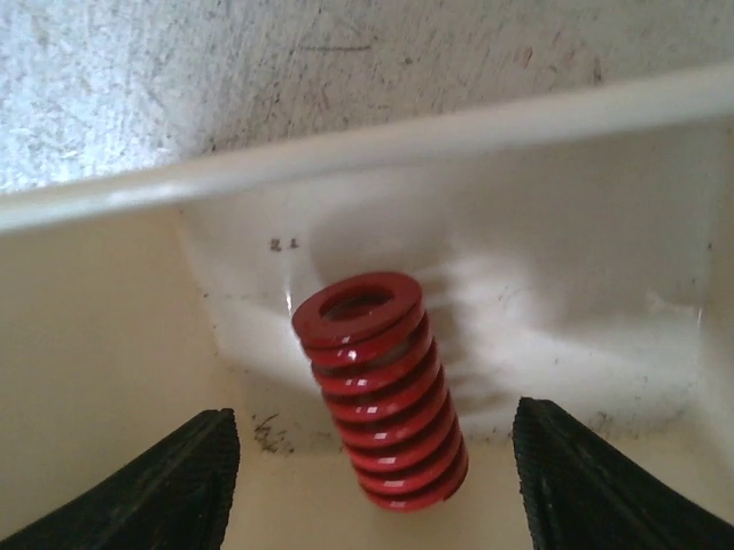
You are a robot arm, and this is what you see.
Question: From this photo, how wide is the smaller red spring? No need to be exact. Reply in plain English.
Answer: Somewhere near 1 inch.

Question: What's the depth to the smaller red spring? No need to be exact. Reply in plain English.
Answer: Depth: 4 inches.

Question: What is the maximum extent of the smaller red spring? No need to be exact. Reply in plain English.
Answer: That's around 2 inches.

